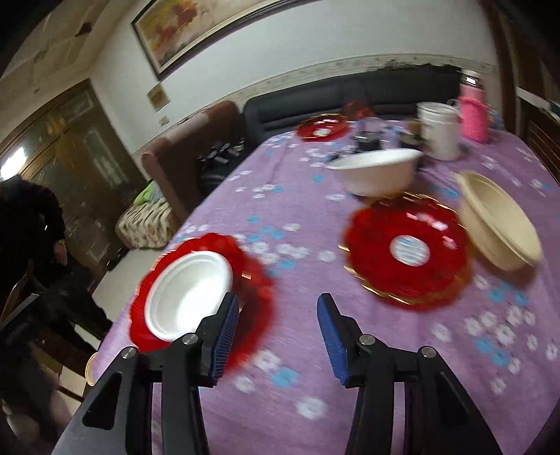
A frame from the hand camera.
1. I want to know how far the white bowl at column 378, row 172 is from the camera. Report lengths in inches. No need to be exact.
9in
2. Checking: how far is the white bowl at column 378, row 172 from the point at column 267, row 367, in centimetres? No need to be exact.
26cm
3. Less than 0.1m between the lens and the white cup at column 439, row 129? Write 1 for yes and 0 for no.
0
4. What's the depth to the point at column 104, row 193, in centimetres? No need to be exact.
228cm
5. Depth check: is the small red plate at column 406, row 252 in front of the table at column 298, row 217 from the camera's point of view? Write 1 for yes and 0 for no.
1
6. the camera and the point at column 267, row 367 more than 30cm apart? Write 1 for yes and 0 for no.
0
